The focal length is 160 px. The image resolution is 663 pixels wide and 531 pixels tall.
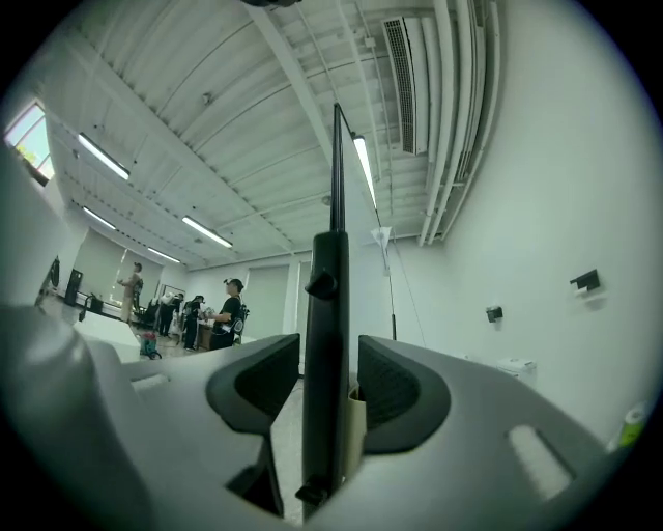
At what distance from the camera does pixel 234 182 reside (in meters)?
1.882

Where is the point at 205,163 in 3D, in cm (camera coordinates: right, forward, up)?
(-162.0, 152.6, 127.3)

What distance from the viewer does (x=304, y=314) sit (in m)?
3.114

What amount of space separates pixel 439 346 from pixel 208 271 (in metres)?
6.601

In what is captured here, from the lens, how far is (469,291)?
173.2 cm

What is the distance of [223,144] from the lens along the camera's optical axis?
1350 millimetres

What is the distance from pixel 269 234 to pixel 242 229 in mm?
676

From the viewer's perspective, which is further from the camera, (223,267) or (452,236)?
(223,267)

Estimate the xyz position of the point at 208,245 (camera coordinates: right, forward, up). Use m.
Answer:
(-2.979, 3.292, 0.383)

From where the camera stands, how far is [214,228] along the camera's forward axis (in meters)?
2.754

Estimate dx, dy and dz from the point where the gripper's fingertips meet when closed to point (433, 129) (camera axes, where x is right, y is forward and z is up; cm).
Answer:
(94.7, 90.3, 124.7)

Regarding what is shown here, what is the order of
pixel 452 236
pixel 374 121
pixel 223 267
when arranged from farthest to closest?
pixel 223 267, pixel 452 236, pixel 374 121

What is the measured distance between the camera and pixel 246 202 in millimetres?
2275

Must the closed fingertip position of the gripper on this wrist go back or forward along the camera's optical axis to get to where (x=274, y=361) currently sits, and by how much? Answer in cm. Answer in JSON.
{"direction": "back", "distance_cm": 3.0}

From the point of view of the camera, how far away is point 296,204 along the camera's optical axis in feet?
7.827

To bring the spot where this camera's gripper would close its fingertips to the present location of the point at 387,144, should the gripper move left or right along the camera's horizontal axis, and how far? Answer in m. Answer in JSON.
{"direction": "right", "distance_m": 0.645}

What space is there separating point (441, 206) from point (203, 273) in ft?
22.435

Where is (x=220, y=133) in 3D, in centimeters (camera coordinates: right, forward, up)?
(-119.9, 121.4, 139.7)

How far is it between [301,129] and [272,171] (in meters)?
0.684

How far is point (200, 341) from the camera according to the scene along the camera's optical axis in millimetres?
3018

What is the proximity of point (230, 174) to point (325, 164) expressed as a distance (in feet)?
4.275

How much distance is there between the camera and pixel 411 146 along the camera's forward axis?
4.024 feet

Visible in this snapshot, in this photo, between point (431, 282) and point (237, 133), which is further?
point (431, 282)

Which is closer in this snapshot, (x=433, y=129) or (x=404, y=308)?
(x=433, y=129)

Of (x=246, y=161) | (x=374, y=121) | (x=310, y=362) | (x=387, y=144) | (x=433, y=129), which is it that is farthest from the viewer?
(x=246, y=161)

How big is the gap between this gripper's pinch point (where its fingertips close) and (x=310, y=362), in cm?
4.8

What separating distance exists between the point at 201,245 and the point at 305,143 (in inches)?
152.70
